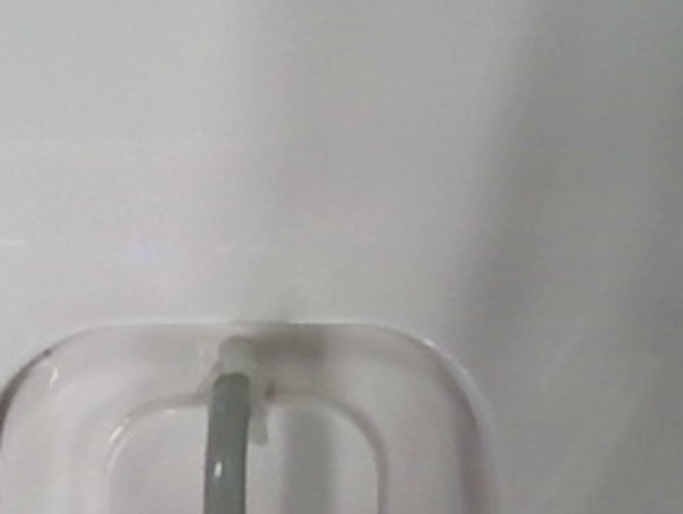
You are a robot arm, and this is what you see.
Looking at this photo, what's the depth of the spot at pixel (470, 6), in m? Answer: Roughly 0.175 metres from the viewpoint.
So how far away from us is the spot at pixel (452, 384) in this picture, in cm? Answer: The spot at pixel (452, 384) sits about 18.1 centimetres away.
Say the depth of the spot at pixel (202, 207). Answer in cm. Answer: The camera is 17.3 centimetres from the spot at pixel (202, 207).
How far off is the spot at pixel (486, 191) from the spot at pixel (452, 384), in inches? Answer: About 1.4 inches apart.
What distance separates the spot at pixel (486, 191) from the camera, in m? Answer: Looks like 0.176 metres.
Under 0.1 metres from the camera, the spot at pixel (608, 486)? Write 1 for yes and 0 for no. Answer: 0
